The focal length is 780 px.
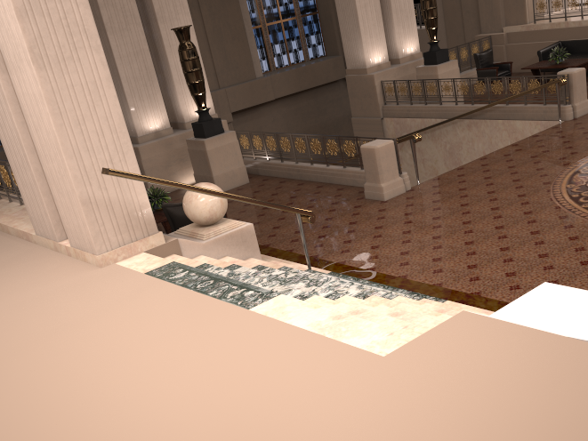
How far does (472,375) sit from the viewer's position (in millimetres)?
4418

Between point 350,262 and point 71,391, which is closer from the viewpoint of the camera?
point 71,391

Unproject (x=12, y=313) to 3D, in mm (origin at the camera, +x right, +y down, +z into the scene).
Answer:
(-2543, 852, 7267)

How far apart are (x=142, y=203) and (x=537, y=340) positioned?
480cm

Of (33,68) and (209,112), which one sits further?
(209,112)

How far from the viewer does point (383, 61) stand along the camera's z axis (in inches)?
730

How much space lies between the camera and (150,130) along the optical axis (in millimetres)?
15313

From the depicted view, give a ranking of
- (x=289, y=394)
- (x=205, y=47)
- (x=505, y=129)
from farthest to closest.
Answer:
(x=205, y=47) → (x=505, y=129) → (x=289, y=394)

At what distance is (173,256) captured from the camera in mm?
8419

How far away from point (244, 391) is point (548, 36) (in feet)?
56.0

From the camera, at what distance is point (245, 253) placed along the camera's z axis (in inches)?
356

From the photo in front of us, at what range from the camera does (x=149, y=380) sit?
5.30m

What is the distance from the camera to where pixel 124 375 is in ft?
17.9

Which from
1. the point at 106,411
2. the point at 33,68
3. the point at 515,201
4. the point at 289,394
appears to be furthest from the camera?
the point at 515,201

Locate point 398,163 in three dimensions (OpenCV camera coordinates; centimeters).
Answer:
(159, -86, 1201)

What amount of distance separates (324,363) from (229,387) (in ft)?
2.06

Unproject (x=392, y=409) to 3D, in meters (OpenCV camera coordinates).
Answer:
(0.55, 1.05, 4.25)

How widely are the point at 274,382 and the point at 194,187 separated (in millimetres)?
3364

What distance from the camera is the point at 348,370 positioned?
15.8 feet

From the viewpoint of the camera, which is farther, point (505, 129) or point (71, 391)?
point (505, 129)

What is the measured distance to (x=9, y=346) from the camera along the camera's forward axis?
6.48 m

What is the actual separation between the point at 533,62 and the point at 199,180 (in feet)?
32.5

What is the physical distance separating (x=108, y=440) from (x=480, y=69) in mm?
16137
